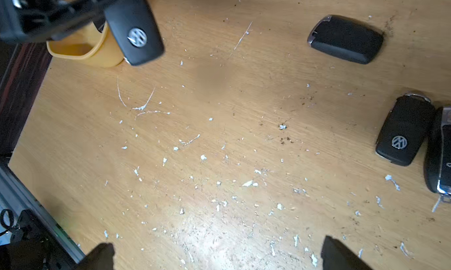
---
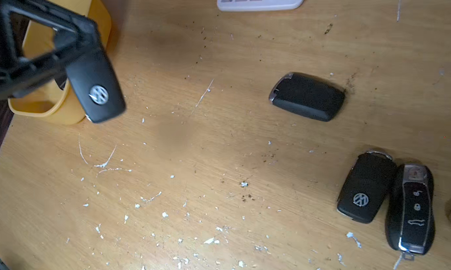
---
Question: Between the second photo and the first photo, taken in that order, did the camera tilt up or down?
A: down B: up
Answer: A: down

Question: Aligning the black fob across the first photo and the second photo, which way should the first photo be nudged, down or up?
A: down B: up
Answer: A: down

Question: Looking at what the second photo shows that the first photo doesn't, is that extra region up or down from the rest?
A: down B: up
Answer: B: up

